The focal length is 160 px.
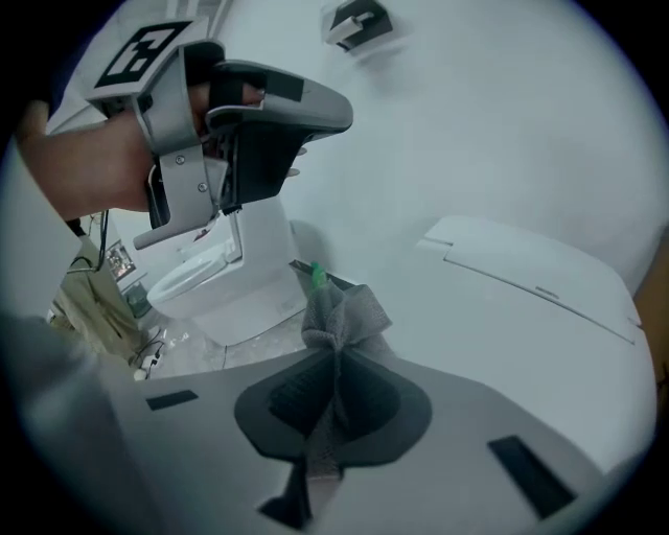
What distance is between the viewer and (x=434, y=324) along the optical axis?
0.124m

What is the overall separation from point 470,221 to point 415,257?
0.192 m

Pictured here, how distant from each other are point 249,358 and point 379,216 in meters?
0.862

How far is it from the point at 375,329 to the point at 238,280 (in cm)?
66.0

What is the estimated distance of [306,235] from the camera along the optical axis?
0.976 meters

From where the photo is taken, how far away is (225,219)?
4.205ft

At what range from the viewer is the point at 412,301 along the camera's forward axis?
0.151 m

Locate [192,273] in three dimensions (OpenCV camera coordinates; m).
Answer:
(-0.595, 0.027, 0.530)

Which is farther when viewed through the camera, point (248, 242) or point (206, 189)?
point (248, 242)

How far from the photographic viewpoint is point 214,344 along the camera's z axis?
739mm

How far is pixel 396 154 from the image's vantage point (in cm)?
38.5

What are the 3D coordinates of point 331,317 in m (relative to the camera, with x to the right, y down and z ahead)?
(-0.003, 0.039, 0.118)

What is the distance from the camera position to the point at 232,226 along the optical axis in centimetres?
52.7

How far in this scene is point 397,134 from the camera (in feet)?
1.147

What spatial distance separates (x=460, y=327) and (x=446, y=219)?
0.258 meters

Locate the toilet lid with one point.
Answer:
(523, 302)

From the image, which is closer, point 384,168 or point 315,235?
point 384,168

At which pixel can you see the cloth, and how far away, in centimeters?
[344,312], 12.1 centimeters
